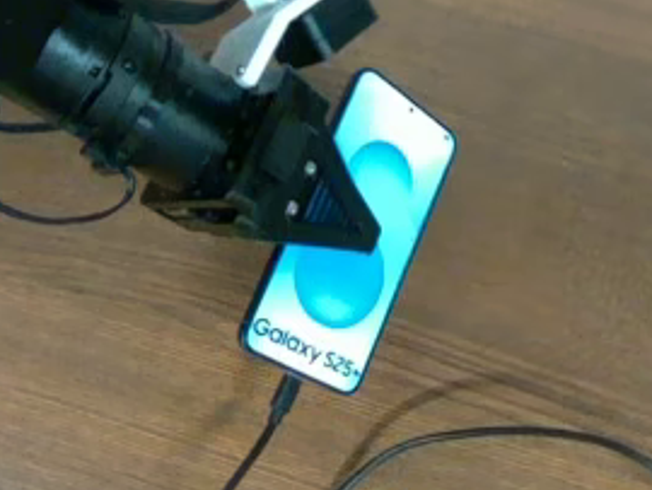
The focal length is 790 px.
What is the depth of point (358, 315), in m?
0.42
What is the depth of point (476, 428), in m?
0.44
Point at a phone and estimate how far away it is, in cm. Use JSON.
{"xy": [324, 298], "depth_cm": 40.7}
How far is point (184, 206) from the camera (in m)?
0.35
